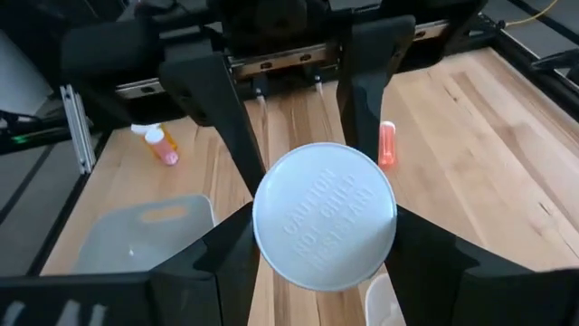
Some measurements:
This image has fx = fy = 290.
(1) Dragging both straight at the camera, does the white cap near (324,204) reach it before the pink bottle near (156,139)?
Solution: Yes.
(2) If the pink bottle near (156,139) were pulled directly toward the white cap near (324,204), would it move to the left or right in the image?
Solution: Right.
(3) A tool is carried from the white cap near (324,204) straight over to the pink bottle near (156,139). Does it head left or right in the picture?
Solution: Left.
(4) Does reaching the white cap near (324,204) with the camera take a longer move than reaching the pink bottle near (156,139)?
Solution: No.
